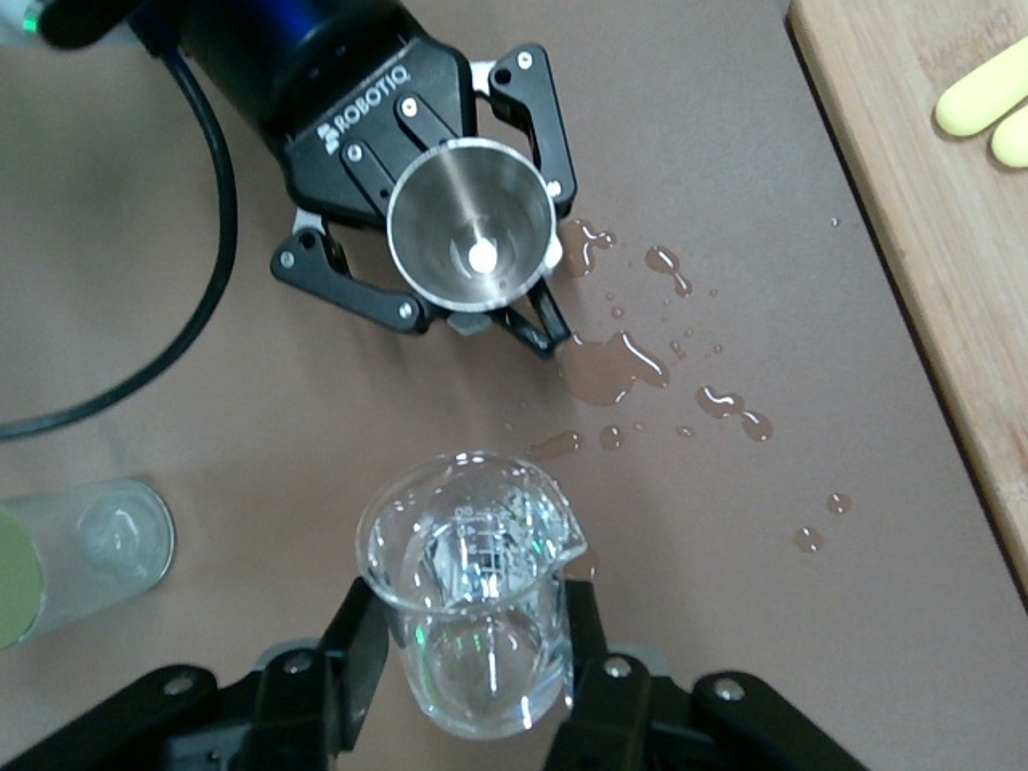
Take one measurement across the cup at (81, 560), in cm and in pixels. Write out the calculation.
Actual size ≈ 6.5 cm
Endpoints: (68, 491), (91, 611)
Apparent size = √((91 - 68)² + (611 - 491)²) = 122 px
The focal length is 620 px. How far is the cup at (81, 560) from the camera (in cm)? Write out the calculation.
Distance = focal length · actual size / apparent size = 620 · 6.5 / 122 = 33.0 cm
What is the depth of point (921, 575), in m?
0.28
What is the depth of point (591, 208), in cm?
31.0
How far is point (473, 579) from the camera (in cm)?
14.0
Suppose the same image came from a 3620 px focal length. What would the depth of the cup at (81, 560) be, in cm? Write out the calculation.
Distance = focal length · actual size / apparent size = 3620 · 6.5 / 122 = 192.9 cm
